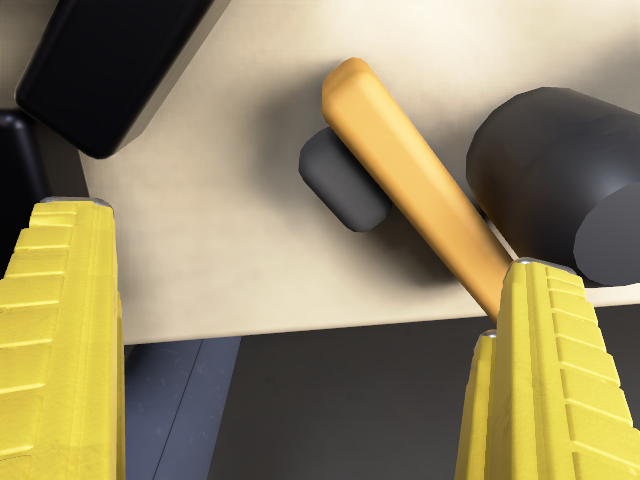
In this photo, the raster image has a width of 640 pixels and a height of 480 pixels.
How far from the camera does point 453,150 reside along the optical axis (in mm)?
237

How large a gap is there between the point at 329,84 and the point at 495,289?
122 mm

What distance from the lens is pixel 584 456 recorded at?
0.073m

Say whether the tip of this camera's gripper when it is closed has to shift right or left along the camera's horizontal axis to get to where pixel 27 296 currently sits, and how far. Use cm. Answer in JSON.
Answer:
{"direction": "left", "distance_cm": 5.5}

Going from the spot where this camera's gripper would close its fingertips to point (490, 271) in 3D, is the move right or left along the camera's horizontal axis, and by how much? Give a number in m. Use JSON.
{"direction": "right", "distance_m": 0.082}

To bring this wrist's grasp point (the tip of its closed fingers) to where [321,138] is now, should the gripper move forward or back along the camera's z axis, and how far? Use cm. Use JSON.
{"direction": "forward", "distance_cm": 5.1}

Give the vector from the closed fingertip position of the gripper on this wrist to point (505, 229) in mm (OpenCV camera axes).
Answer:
(85, -19, 46)

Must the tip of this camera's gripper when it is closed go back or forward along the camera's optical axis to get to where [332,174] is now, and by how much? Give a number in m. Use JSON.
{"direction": "forward", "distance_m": 0.048}

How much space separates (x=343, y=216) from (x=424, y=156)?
0.047 m

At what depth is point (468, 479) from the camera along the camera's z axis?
4.00 inches

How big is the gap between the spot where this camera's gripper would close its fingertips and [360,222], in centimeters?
6.8

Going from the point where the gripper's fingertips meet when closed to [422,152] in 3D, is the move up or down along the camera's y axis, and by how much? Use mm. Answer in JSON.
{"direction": "up", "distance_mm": 50}

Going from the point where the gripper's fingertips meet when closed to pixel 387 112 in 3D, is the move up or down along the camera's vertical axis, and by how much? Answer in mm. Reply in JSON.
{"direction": "up", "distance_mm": 64}

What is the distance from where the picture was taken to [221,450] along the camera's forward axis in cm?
91.9

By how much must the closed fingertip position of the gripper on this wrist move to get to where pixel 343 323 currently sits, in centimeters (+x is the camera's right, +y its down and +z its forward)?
(1.9, 4.2, 15.0)

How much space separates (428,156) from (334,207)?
0.049 metres

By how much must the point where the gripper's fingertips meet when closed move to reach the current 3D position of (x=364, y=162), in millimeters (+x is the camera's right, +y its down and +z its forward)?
(22, -47, 35)

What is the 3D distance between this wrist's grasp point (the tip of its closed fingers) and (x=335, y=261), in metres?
0.126

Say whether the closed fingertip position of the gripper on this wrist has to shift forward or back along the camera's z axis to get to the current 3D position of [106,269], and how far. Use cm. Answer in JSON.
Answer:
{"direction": "back", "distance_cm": 4.5}

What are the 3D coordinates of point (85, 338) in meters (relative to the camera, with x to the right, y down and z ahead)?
(-0.043, 0.018, 0.081)
